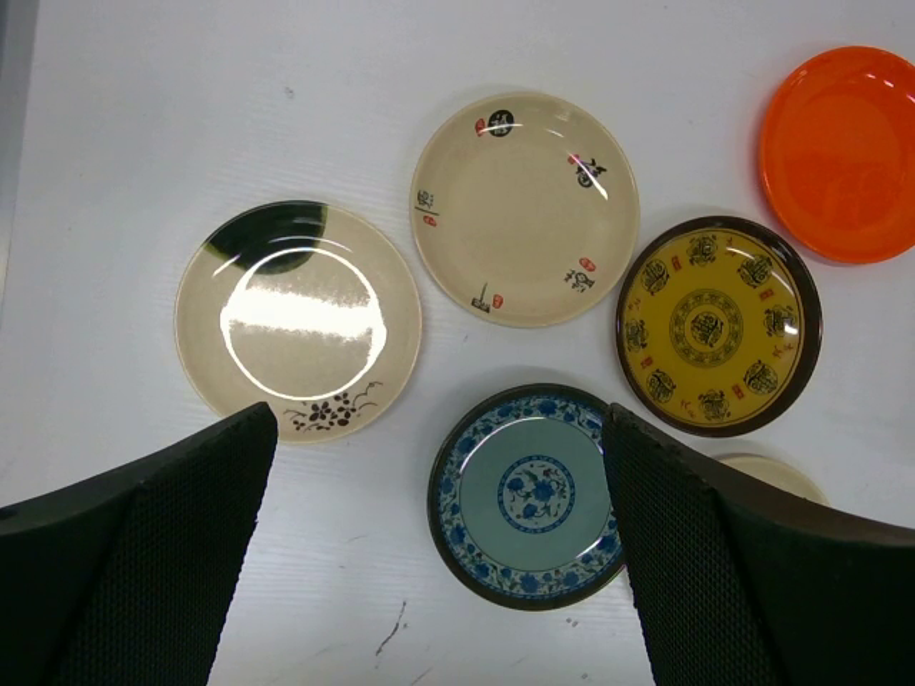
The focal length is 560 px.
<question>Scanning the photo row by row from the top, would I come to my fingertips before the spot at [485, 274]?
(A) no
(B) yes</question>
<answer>A</answer>
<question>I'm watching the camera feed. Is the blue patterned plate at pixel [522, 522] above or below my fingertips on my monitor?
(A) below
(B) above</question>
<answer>A</answer>
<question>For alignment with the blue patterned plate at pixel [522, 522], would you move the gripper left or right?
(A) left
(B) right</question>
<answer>B</answer>
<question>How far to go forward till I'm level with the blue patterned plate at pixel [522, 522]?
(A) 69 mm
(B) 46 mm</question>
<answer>A</answer>
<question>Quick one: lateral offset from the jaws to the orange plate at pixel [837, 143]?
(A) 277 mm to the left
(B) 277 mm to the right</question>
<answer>B</answer>
